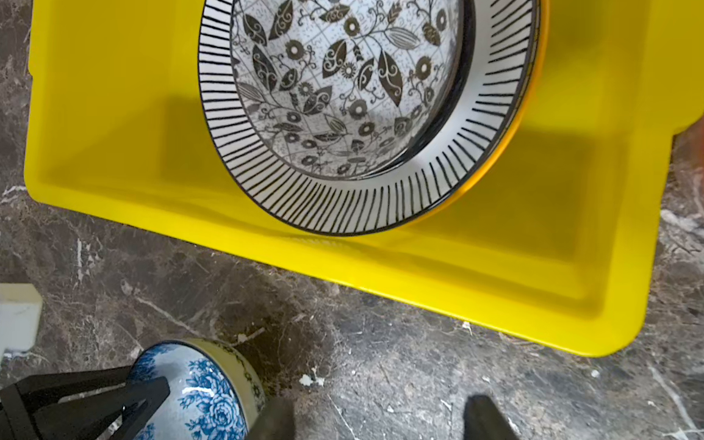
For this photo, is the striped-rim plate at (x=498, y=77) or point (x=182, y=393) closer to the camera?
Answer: The striped-rim plate at (x=498, y=77)
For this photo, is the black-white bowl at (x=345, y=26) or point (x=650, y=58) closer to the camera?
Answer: Point (x=650, y=58)
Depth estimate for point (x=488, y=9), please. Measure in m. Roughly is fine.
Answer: 0.20 m
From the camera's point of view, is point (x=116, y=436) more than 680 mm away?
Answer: Nope
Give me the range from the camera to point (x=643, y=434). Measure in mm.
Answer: 220 mm
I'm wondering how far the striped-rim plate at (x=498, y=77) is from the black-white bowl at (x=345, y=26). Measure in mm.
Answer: 84 mm
